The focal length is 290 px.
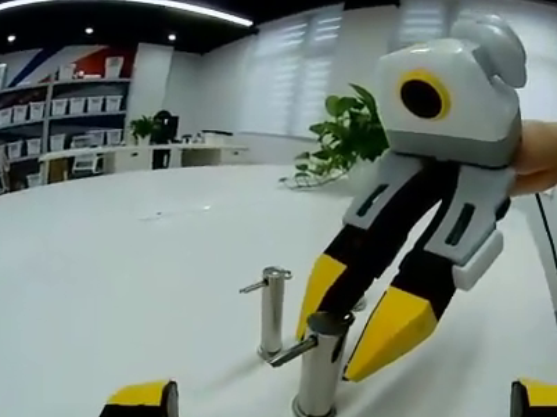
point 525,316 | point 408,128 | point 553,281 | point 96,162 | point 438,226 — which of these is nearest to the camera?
point 438,226

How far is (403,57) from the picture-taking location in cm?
12.1

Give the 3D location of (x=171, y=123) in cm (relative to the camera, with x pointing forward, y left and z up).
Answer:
(346.1, 138.5, 109.3)

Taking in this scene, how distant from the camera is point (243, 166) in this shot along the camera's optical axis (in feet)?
4.142

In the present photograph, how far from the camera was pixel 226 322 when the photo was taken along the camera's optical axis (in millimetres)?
216

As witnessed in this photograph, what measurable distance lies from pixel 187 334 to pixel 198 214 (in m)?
0.327

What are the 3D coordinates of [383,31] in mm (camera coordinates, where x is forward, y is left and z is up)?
(2558, -958, 1926)

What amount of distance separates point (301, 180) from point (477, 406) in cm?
79.8

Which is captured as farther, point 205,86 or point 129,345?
point 205,86

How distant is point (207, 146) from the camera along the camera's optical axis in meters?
3.285

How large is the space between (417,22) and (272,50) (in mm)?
2063

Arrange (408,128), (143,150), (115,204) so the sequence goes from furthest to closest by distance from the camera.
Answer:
(143,150) → (115,204) → (408,128)

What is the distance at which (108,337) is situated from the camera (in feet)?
0.587

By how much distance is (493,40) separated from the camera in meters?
0.097

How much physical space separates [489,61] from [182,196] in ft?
2.040

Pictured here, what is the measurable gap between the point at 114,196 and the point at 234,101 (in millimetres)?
4072

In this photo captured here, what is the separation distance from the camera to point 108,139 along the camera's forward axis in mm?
4183

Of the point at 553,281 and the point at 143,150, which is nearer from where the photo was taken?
the point at 553,281

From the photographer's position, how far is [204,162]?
3.533 metres

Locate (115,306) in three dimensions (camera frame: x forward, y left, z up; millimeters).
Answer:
(217, 146, -76)

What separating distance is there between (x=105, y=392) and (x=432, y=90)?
0.240m

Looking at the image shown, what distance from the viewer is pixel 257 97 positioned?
12.999 ft

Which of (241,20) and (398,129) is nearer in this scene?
(398,129)
